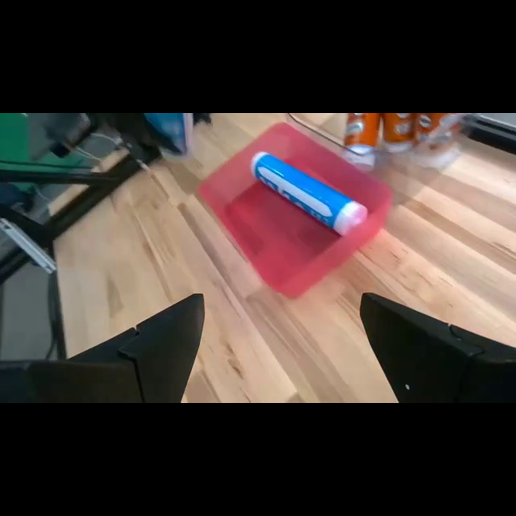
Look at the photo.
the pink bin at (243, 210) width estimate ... 208 mm
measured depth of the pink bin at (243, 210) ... 476 mm
